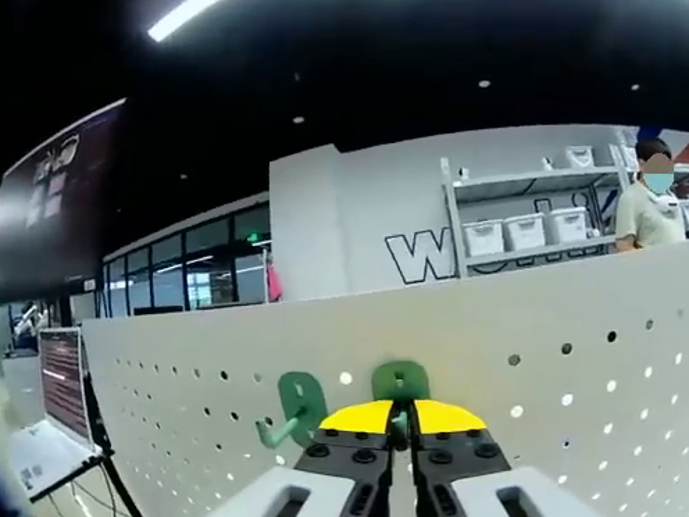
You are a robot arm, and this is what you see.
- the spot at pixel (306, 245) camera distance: 105 inches
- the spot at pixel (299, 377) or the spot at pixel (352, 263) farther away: the spot at pixel (352, 263)
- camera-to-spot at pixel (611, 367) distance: 3 inches
